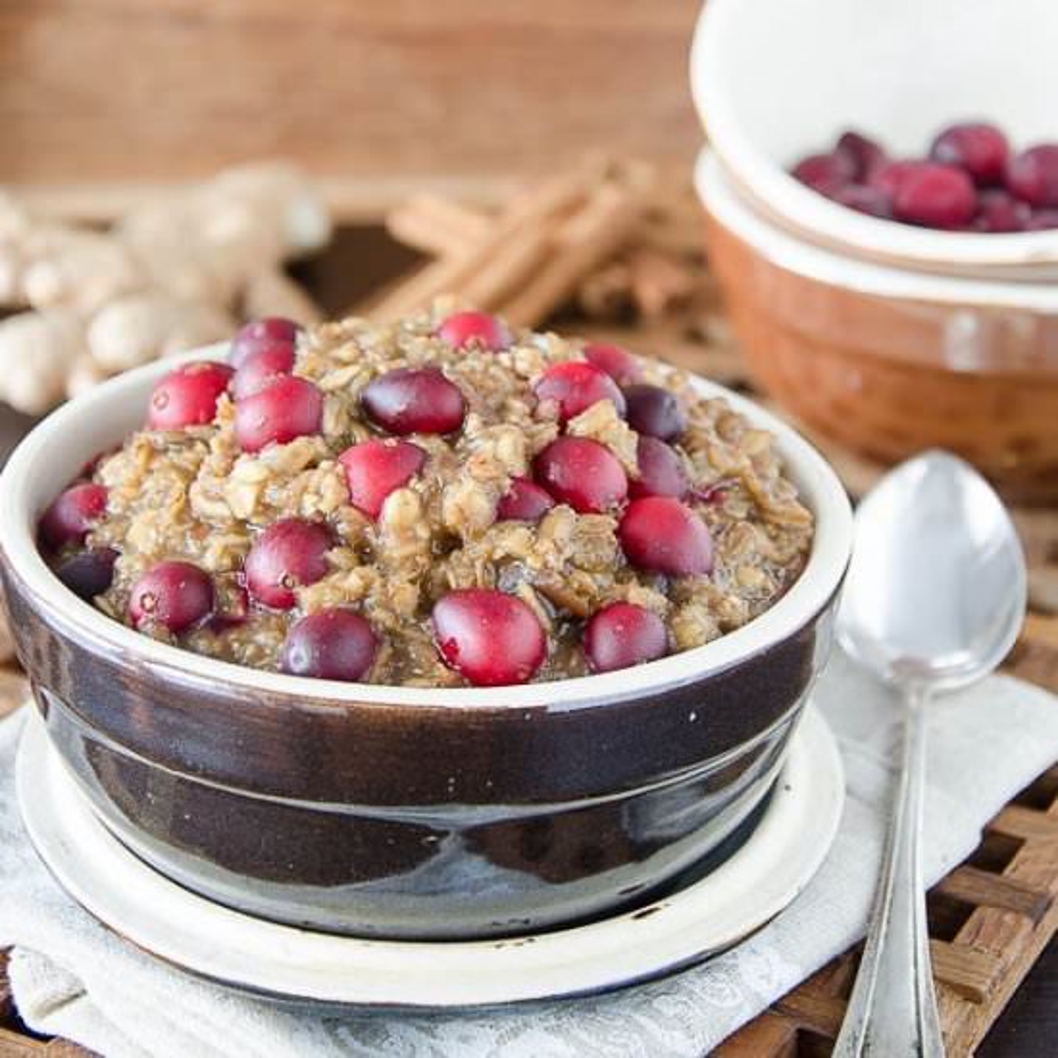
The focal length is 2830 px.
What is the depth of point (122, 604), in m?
0.463
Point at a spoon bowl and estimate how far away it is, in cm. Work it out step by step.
Pixel: (933, 576)
Edges: (924, 681), (943, 453)
Size in the image = sqrt((943 - 924)^2 + (681 - 453)^2) = 229 px
Physical size ≈ 4.7 cm
Depth = focal length * physical size / size in the image = 2830 * 4.7 / 229 = 58.1 cm
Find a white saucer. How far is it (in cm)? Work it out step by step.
Pixel: (439, 962)
Edges: (75, 899), (803, 887)
Size in the image = sqrt((803 - 75)^2 + (899 - 887)^2) = 728 px
Physical size ≈ 11.8 cm
Depth = focal length * physical size / size in the image = 2830 * 11.8 / 728 = 45.9 cm
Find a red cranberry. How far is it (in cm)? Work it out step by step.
Pixel: (489, 637)
Edges: (433, 608), (543, 662)
Size in the image = sqrt((543 - 433)^2 + (662 - 608)^2) = 123 px
Physical size ≈ 1.9 cm
Depth = focal length * physical size / size in the image = 2830 * 1.9 / 123 = 43.7 cm
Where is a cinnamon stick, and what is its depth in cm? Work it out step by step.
Pixel: (485, 247)
Edges: (376, 318), (591, 172)
Size in the image = sqrt((591 - 376)^2 + (318 - 172)^2) = 260 px
Physical size ≈ 6.8 cm
Depth = focal length * physical size / size in the image = 2830 * 6.8 / 260 = 74.0 cm
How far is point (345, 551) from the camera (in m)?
0.457
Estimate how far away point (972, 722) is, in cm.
54.4
